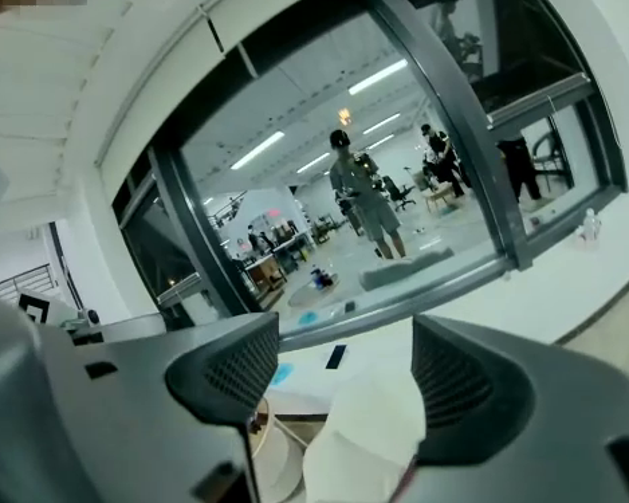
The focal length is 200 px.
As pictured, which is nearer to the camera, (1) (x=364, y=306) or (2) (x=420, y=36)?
(2) (x=420, y=36)

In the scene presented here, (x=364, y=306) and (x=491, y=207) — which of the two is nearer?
(x=491, y=207)

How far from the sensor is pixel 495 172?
1.923 feet

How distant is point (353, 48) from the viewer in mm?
1833

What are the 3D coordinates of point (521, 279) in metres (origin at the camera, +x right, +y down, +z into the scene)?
(0.927, 0.173, 0.656)

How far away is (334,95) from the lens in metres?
2.656

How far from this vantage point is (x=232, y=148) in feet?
10.683

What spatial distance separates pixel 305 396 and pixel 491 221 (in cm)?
124.0

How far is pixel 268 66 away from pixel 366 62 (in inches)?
96.26

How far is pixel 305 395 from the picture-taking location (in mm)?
881

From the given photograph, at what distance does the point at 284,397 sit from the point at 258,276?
361.6 centimetres

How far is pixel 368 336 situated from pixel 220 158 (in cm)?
378.3

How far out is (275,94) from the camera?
7.576 feet

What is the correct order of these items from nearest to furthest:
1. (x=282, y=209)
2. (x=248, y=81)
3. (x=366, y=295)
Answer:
(x=248, y=81) < (x=366, y=295) < (x=282, y=209)

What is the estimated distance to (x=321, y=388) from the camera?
870 mm

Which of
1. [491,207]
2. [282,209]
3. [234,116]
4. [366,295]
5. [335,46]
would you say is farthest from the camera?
[282,209]

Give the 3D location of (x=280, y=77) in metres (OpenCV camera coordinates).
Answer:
(-0.495, -2.165, 1.986)

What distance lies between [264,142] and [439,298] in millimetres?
3176

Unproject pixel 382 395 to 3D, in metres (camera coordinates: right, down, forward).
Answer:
(0.234, 0.539, 0.660)

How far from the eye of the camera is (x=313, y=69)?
2.044m

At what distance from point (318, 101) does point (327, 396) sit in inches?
142.62

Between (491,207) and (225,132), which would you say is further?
(225,132)

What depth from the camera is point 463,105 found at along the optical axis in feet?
1.764
